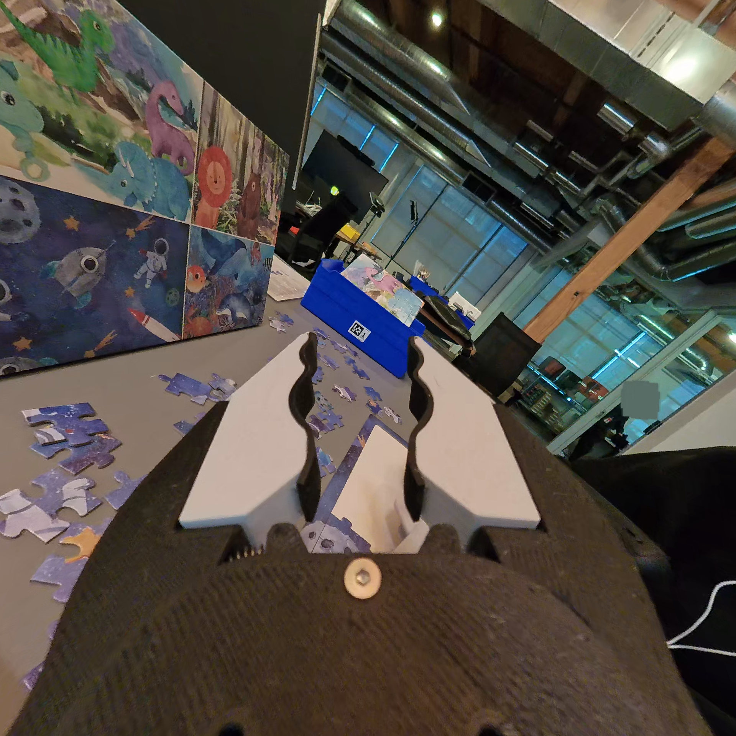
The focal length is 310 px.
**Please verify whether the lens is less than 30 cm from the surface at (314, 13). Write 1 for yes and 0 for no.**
0

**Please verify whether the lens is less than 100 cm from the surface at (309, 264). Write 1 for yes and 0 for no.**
0

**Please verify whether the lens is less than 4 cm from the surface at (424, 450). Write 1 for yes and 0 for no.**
0

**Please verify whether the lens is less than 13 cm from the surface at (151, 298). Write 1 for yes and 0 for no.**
0

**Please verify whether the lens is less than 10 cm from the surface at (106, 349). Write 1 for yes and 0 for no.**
0

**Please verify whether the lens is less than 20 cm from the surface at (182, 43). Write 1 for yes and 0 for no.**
0

